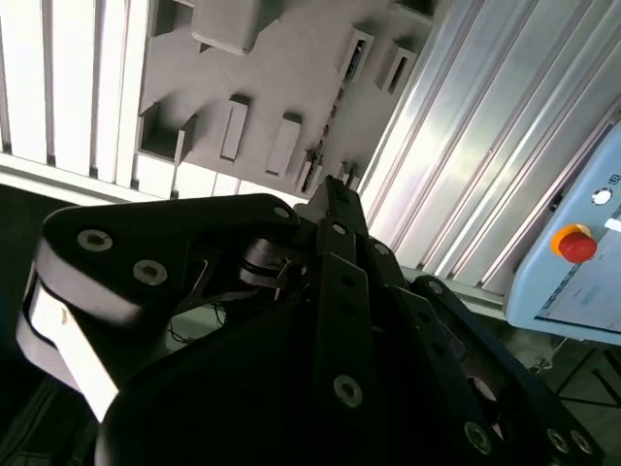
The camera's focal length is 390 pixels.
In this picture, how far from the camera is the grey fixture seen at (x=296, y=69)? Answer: Relative to the camera, the grey fixture seen at (x=296, y=69) sits at a depth of 31.7 centimetres.
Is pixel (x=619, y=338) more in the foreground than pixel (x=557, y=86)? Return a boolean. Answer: False
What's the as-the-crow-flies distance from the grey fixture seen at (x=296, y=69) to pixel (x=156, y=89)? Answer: The 3D distance between the grey fixture seen at (x=296, y=69) and pixel (x=156, y=89) comes to 12.2 centimetres.
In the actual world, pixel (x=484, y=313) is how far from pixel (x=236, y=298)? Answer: The 3D distance between pixel (x=484, y=313) and pixel (x=236, y=298) comes to 44.3 centimetres.
